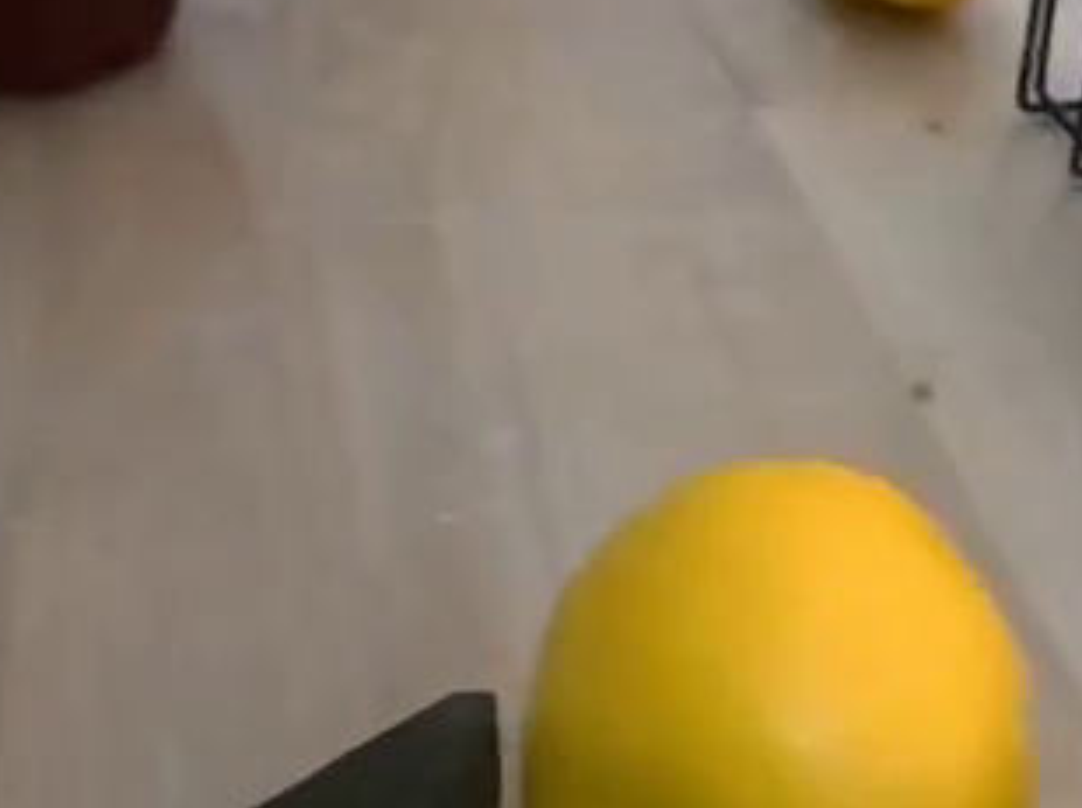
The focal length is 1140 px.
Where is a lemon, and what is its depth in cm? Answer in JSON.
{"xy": [779, 739], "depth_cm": 9.0}
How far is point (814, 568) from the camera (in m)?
0.098
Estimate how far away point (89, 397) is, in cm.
18.2
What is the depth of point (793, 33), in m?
0.269
